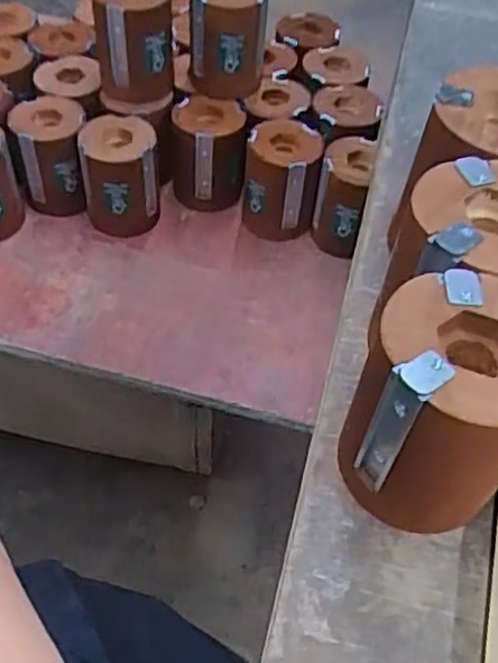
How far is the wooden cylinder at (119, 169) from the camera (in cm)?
76.1
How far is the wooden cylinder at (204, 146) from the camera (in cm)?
79.8
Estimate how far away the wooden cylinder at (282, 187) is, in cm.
77.1
